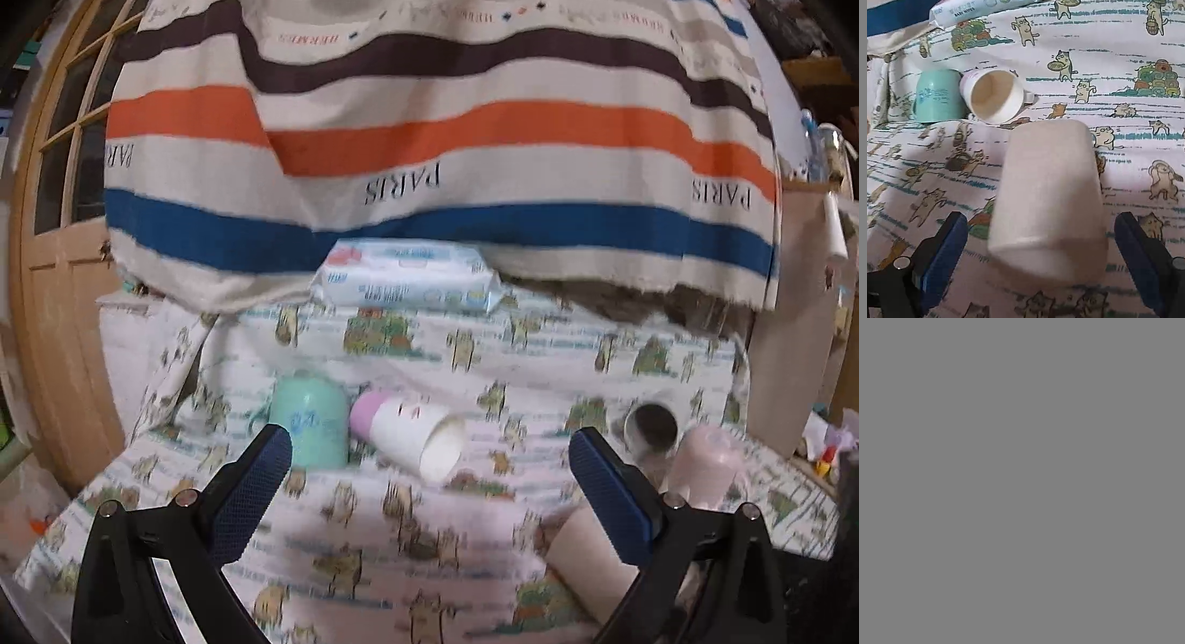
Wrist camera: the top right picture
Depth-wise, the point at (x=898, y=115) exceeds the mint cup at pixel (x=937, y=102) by 11.7 cm.
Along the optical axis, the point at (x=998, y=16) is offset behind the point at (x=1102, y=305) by 20.0 cm.
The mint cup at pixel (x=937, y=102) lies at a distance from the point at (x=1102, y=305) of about 35.9 cm.
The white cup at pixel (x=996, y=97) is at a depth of 36.1 cm.
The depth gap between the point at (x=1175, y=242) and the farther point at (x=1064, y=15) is 15.1 cm.
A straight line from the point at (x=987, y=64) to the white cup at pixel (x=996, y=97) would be 7.7 cm long.
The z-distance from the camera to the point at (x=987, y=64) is 39.0 cm.
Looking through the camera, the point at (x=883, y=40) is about 38.2 cm away.
